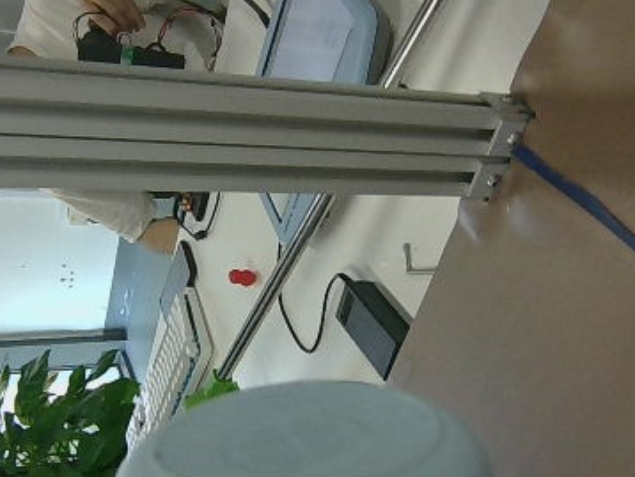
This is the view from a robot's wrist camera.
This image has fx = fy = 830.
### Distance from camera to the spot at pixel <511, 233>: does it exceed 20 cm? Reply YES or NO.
YES.

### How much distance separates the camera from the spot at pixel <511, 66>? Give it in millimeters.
671 mm.

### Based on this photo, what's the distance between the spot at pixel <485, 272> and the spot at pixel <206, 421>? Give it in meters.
0.465 m.

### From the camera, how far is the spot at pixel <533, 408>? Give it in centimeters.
54.0 cm.

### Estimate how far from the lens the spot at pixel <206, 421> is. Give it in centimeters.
13.5 cm.

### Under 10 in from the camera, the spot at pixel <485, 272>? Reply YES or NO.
NO.

